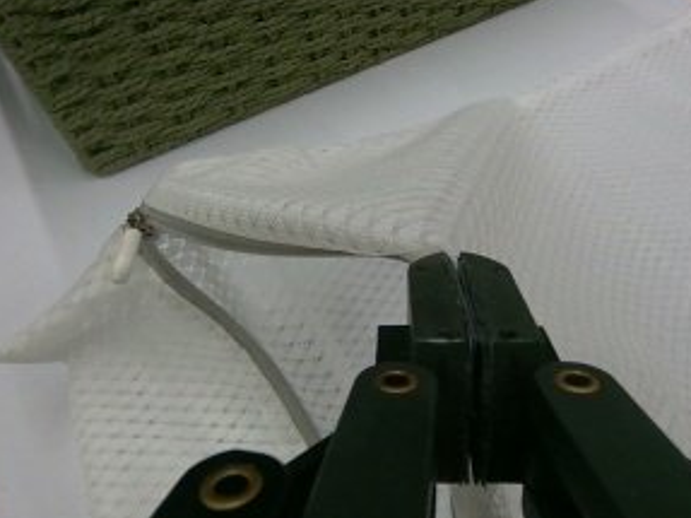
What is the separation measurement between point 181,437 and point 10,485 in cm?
6.6

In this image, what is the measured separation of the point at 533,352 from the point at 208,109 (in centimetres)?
27.1

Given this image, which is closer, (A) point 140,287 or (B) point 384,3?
(A) point 140,287

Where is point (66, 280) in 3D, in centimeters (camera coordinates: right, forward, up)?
(-13.4, 27.0, -1.1)

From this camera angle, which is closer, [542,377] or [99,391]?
[542,377]

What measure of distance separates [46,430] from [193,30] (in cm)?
19.5

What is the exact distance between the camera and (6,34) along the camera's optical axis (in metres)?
0.24

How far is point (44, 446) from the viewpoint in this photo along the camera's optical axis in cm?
22.3

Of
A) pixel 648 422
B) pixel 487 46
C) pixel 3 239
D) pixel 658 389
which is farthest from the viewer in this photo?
pixel 487 46

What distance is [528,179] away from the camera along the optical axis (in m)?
0.27

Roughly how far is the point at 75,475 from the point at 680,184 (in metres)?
0.31

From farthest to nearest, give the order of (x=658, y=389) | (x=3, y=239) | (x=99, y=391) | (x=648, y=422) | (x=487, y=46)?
(x=487, y=46) → (x=3, y=239) → (x=99, y=391) → (x=658, y=389) → (x=648, y=422)

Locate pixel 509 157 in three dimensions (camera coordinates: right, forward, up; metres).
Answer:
(0.090, 0.280, 0.056)

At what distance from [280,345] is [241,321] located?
0.02 meters

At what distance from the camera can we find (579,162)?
0.28 m

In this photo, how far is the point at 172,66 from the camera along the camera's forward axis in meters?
0.28

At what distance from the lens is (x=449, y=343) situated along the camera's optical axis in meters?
0.08

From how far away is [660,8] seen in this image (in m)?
0.35

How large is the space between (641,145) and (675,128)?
0.03 metres

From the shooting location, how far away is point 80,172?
1.019ft

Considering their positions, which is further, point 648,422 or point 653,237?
point 653,237

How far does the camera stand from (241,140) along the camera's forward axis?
314 millimetres

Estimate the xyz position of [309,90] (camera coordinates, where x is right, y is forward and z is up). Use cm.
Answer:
(-2.1, 32.8, 10.4)
